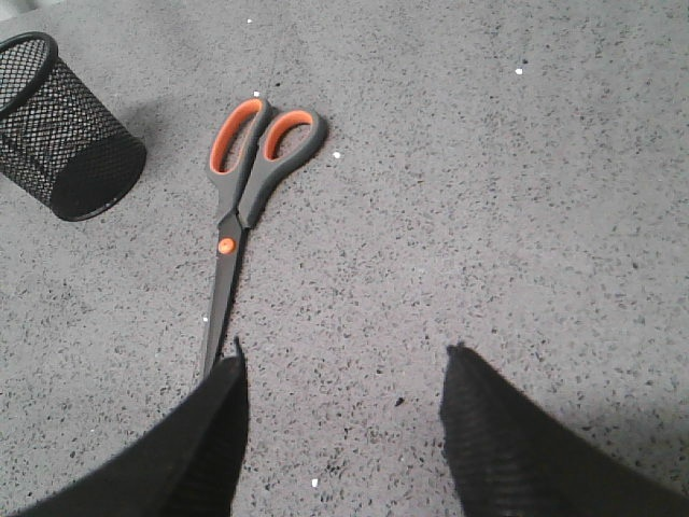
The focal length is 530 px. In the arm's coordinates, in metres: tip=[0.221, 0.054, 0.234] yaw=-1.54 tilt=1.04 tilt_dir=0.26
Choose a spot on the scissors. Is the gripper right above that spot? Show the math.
Scissors: pixel (248, 183)
Spot straight below the gripper: (463, 495)
Offset right in the image ≈ -0.103 m
Offset up in the image ≈ 0.185 m
Image right, in the arm's axes = (cos(yaw), sin(yaw)) = (cos(-1.54), sin(-1.54)) = (0.031, -1.000)
Image up, in the arm's axes = (-sin(yaw), cos(yaw)) = (1.000, 0.031)
Move = offset right × image right + offset up × image up = -0.103 × (0.031, -1.000) + 0.185 × (1.000, 0.031) = (0.182, 0.109) m
New position = tip + move = (0.221, 0.054) + (0.182, 0.109) = (0.403, 0.163) m
Length of the move = √(0.182² + 0.109²) = 0.212 m
Lined up (within 0.02 m)? 0.212 ≥ 0.02, so no
